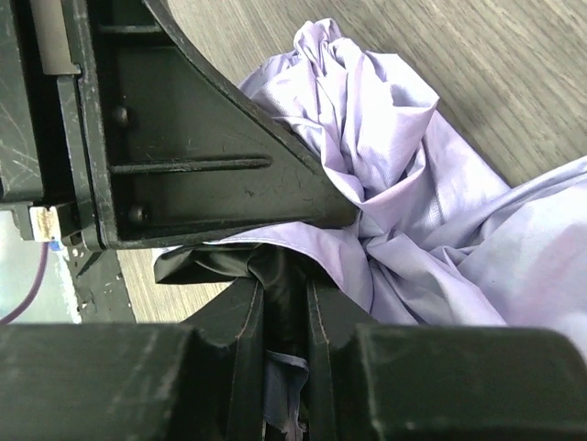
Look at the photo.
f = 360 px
- The gripper tips — how far from the fabric seen at column 445, row 247?
- 6.2 cm
